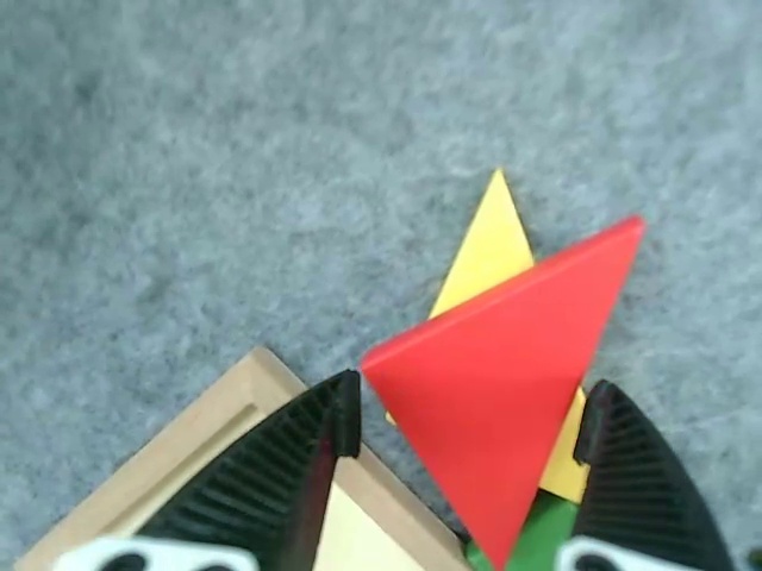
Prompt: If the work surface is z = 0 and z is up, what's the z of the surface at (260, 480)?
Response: 57 millimeters

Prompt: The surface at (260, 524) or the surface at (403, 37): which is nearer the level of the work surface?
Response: the surface at (403, 37)

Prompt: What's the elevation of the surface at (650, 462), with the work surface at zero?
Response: 43 millimeters

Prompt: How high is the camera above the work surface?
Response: 126 millimeters

